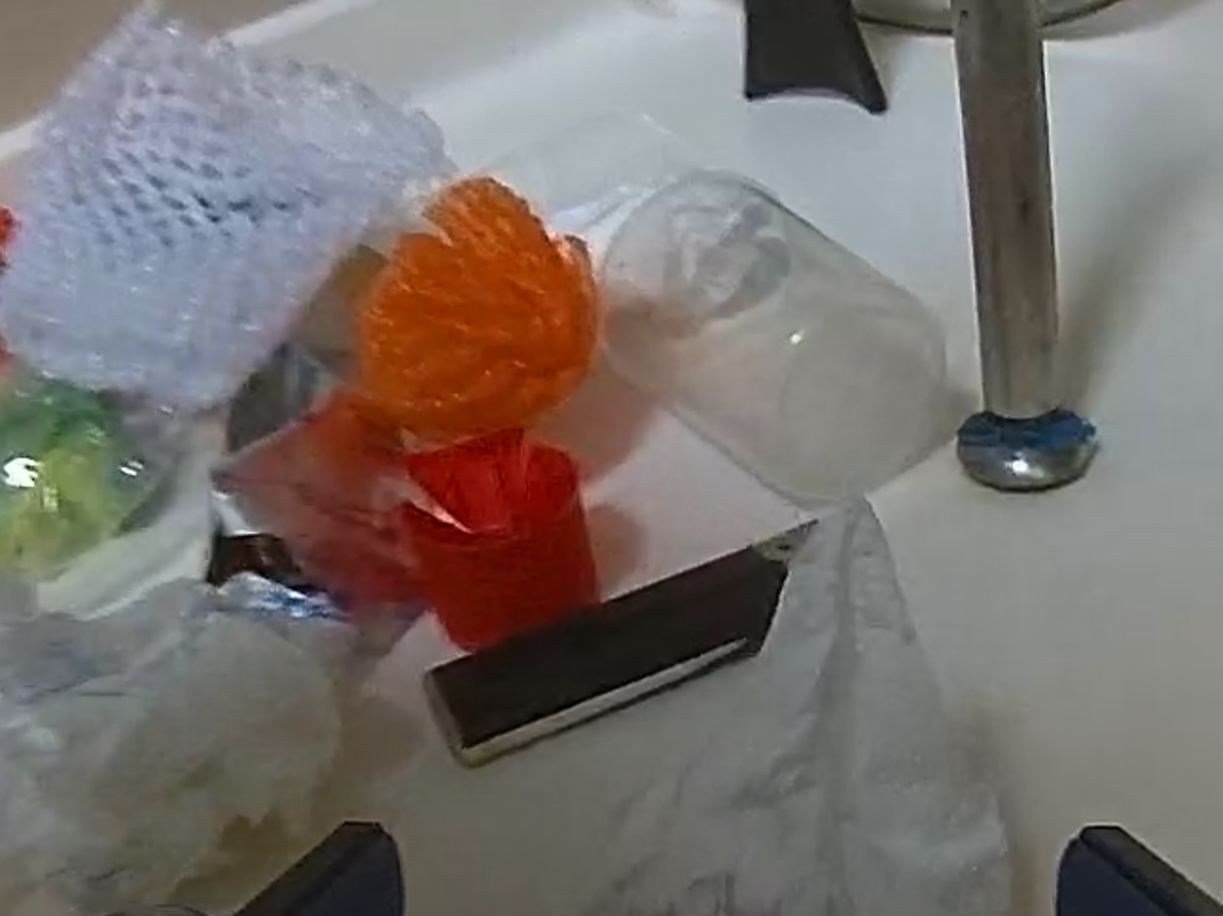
How wide is the red cup where the fingers would close on it?
A: 2.1 inches
B: 1.4 inches
C: 4.4 inches
D: 3.0 inches
B
In this picture, how far from the camera is the red cup?
A: 10.1 inches
B: 20.7 inches
C: 42.5 inches
A
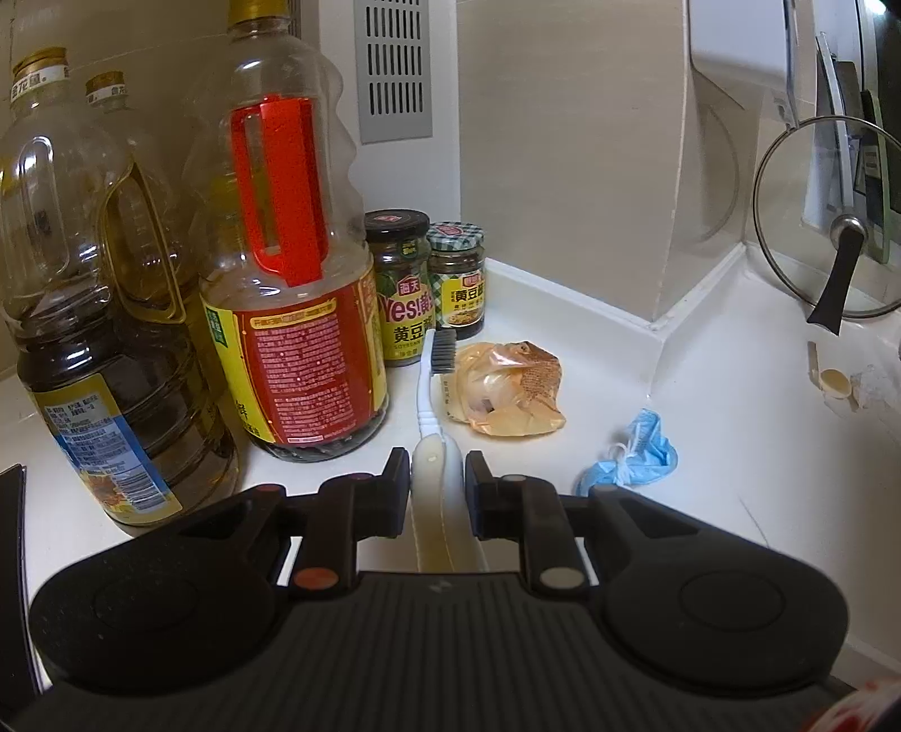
How wide is the crumpled orange plastic wrapper where the fingers would close on it?
A: 3.1 inches
B: 1.5 inches
A
In this picture, how far from the camera is the white countertop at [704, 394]?
A: 12.7 inches
B: 22.8 inches
A
